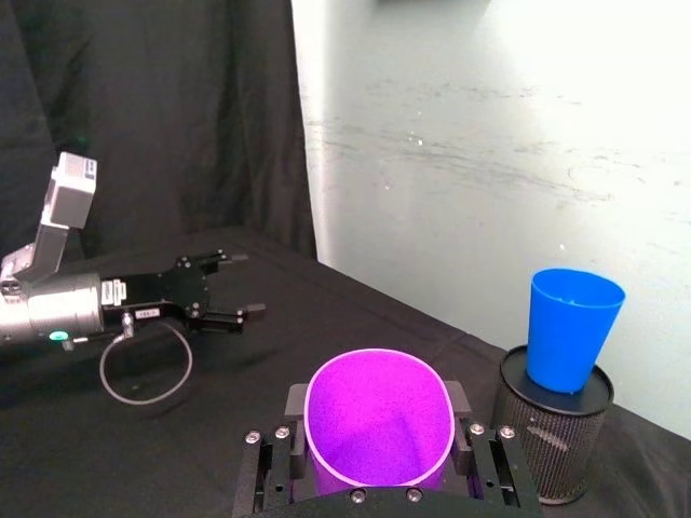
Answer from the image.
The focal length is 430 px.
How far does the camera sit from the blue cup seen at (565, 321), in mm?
Around 294mm
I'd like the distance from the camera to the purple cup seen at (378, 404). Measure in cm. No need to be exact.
Around 17cm
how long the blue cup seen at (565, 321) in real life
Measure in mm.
Around 95mm
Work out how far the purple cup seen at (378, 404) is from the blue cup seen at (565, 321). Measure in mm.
Around 190mm
